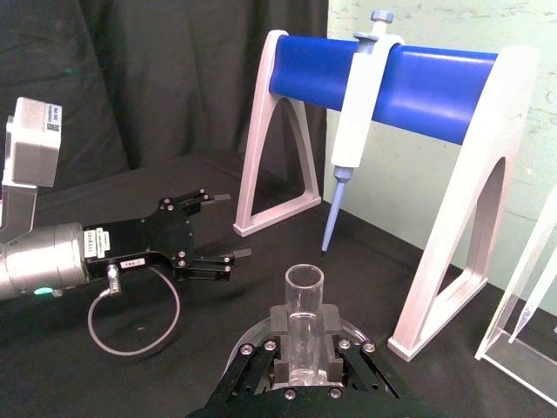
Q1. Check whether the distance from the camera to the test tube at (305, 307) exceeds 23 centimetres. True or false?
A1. False.

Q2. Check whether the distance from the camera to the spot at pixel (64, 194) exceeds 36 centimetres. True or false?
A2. True.

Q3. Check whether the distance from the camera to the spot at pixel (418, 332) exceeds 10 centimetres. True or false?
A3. True.

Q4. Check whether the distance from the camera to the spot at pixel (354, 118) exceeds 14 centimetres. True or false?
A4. True.

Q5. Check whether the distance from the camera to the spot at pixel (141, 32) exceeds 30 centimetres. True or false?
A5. True.

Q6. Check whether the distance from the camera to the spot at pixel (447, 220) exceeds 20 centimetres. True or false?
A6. True.

